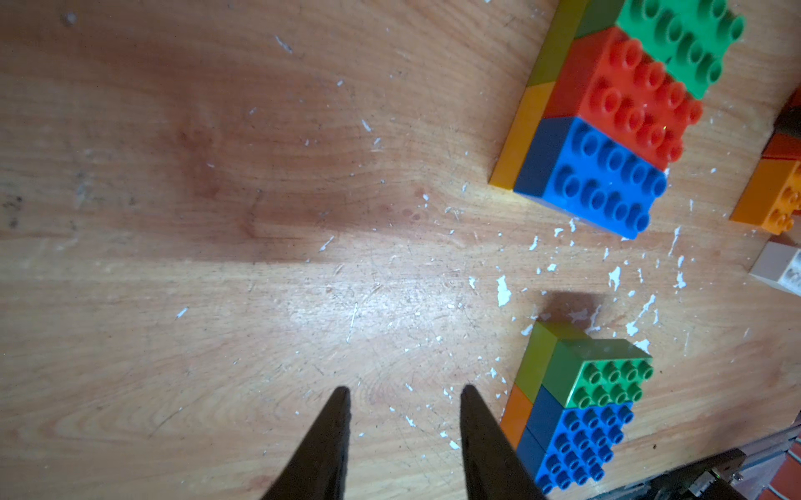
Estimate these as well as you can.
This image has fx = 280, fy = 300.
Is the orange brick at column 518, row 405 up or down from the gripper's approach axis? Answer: Down.
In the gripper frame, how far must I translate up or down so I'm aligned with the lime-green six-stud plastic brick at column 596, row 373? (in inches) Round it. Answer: 2 in down.
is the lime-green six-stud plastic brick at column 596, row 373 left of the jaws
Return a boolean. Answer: False
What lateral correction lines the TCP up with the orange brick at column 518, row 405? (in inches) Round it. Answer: 3 in right.
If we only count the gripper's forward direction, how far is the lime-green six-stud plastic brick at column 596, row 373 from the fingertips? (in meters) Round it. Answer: 0.05 m.
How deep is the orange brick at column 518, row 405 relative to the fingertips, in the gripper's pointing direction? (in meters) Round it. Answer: 0.07 m.
